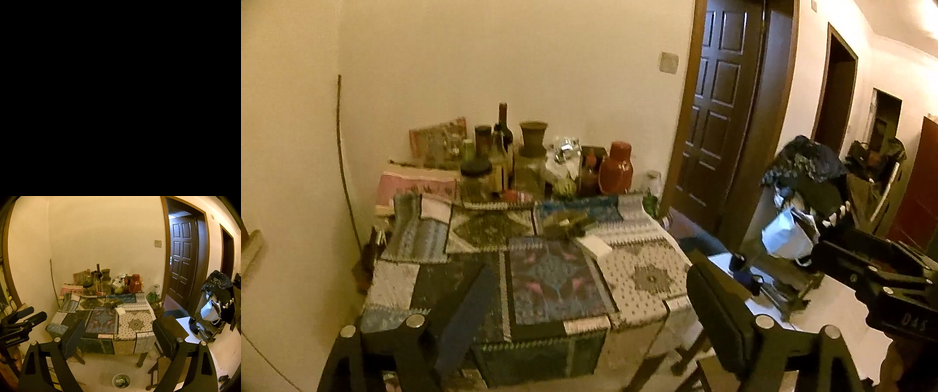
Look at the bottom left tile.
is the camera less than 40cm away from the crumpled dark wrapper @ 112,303 no
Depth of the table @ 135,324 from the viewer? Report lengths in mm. It's roughly 521mm from the lens.
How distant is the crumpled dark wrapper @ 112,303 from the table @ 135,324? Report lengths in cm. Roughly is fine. ~22cm
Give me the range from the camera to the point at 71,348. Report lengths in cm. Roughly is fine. About 7cm.
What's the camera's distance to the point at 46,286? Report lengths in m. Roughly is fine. 0.93m, roughly.
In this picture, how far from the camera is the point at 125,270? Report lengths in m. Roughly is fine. 1.01m, roughly.
